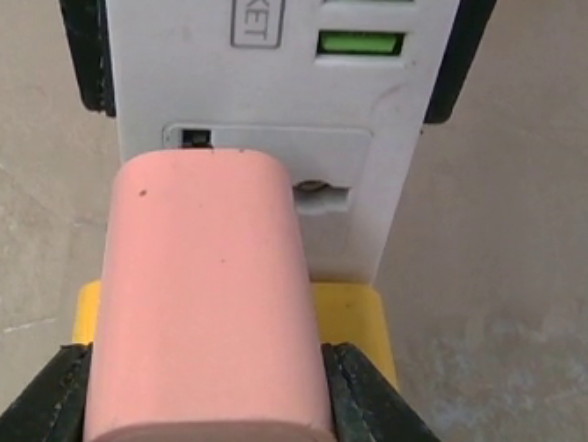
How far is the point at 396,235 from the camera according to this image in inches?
13.92

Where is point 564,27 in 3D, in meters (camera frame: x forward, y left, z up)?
(0.439, -0.166, 0.121)

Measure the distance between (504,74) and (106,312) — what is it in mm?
375

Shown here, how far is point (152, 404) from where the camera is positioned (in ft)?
0.222

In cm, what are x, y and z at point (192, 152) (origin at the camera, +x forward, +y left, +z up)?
(9.4, 1.4, 0.9)

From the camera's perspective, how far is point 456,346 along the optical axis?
33.9cm

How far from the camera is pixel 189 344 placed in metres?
0.073

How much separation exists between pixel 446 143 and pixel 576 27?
13.6 cm

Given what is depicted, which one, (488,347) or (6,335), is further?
(488,347)

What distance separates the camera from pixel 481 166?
0.382 metres

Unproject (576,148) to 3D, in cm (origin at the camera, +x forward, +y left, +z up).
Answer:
(40.3, -15.6, 4.1)

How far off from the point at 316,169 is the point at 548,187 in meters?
0.300

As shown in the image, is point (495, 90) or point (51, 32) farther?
point (495, 90)

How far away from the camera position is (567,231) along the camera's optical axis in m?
0.380

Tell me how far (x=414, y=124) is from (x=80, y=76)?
54 mm

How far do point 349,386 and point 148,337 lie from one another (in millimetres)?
25

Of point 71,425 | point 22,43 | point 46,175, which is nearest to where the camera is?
point 71,425

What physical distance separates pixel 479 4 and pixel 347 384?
0.186 ft

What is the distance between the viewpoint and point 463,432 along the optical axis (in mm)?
324

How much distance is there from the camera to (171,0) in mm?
93

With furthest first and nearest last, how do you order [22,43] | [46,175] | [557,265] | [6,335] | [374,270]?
[557,265] → [22,43] → [46,175] → [6,335] → [374,270]

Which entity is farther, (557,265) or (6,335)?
(557,265)

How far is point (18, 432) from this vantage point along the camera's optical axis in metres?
0.069
